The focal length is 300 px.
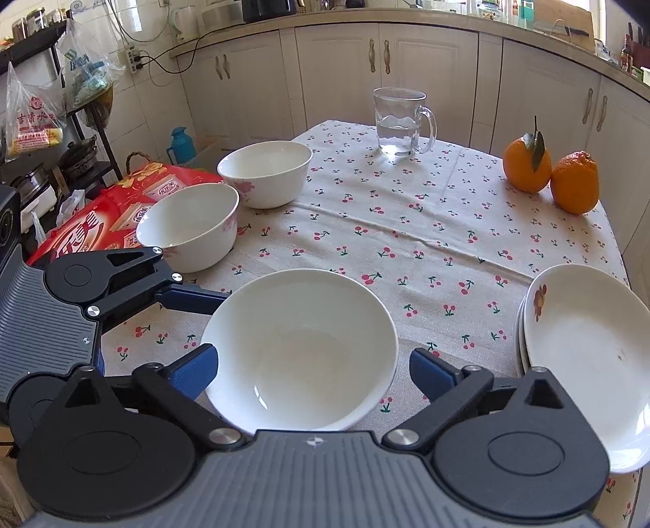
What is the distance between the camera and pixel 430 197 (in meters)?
0.340

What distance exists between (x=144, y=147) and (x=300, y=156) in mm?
1545

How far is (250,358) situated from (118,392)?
0.101 meters

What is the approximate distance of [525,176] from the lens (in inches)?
12.55

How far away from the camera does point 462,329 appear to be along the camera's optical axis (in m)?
0.215

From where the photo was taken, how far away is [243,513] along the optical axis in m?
0.034

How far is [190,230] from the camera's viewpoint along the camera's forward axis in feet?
1.022

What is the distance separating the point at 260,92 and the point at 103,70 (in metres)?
0.777

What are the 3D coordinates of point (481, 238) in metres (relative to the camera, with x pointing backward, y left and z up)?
(-0.284, -0.176, 0.043)

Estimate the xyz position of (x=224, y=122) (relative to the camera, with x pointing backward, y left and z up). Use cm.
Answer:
(-152.6, 52.4, 89.8)

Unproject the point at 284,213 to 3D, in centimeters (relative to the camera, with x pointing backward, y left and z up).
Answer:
(-33.2, 3.4, 7.3)

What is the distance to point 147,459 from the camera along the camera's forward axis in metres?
0.044

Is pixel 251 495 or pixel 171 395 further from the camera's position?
pixel 171 395

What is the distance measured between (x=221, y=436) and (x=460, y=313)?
0.219 metres

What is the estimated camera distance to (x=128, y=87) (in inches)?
45.23

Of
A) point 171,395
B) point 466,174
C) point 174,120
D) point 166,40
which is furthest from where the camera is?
point 174,120

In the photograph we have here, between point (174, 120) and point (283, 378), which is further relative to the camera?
point (174, 120)

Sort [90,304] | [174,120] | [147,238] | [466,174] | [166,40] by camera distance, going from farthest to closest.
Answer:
[174,120] > [166,40] > [466,174] > [147,238] > [90,304]

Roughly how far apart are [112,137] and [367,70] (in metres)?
1.311

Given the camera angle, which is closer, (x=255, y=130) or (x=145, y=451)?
(x=145, y=451)

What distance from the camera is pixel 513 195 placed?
341 millimetres

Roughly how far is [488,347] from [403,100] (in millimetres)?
330

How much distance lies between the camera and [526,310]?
6.62 inches
